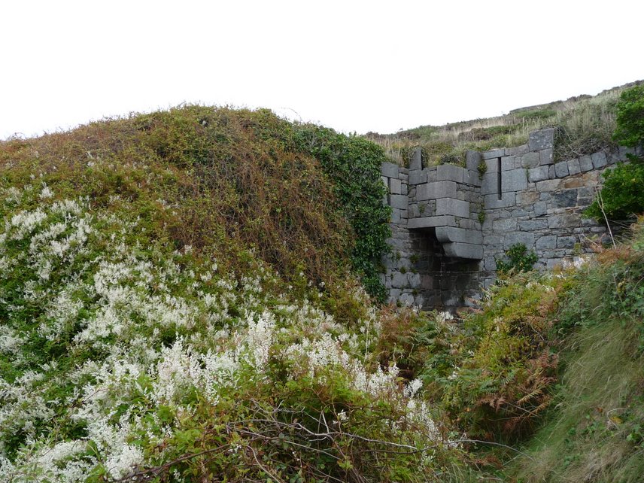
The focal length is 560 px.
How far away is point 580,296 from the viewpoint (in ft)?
16.4

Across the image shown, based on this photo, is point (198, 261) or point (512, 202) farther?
point (512, 202)

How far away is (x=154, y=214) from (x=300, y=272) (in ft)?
7.04

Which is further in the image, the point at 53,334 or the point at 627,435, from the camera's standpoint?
the point at 53,334

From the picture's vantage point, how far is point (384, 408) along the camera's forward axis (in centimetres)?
332

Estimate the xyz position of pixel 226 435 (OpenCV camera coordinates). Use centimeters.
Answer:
(-48, 98, 285)

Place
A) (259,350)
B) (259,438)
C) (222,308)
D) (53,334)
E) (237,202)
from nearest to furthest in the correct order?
1. (259,438)
2. (259,350)
3. (53,334)
4. (222,308)
5. (237,202)

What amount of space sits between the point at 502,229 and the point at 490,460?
7.02 metres

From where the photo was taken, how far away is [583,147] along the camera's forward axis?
9.73 metres

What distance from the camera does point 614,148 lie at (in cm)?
931

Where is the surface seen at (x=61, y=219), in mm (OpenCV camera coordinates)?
(-3024, -258, 6576)

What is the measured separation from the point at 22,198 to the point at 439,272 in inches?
283

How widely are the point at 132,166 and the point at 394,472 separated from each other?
6.14m

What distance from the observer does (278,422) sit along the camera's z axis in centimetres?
299

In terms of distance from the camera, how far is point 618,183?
8555 mm

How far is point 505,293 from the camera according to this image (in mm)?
6092

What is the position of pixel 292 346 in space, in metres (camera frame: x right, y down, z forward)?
(-0.19, 0.68, 3.67)

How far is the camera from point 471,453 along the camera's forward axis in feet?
13.3

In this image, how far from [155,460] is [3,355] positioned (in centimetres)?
275

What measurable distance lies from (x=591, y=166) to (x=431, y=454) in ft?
25.1

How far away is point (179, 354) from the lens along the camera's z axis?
3.73 meters

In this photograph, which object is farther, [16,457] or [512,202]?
[512,202]

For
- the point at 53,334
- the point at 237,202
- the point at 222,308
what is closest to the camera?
the point at 53,334
